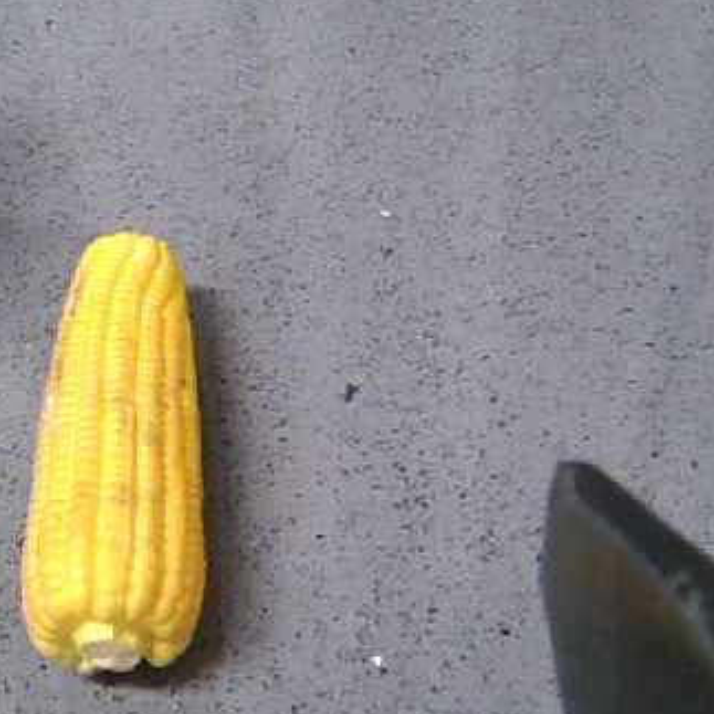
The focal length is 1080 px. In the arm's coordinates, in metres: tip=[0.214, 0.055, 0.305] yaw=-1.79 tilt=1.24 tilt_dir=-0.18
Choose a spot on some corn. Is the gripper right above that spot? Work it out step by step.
Corn: at (113, 547)
Where the gripper would land: below the image
Error right in the image ≈ -0.053 m
Error up in the image ≈ 0.100 m
Image right, in the arm's axes = (cos(yaw), sin(yaw)) = (cos(-1.79), sin(-1.79)) = (-0.217, -0.976)
Image up, in the arm's axes = (-sin(yaw), cos(yaw)) = (0.976, -0.217)
Move = error right × image right + error up × image up = -0.053 × (-0.217, -0.976) + 0.100 × (0.976, -0.217) = (0.109, 0.030) m
Goal = tip + move = (0.214, 0.055) + (0.109, 0.030) = (0.323, 0.085) m
Distance to move = √(0.109² + 0.030²) = 0.113 m
Lined up (within 0.02 m)? 0.113 ≥ 0.02, so no
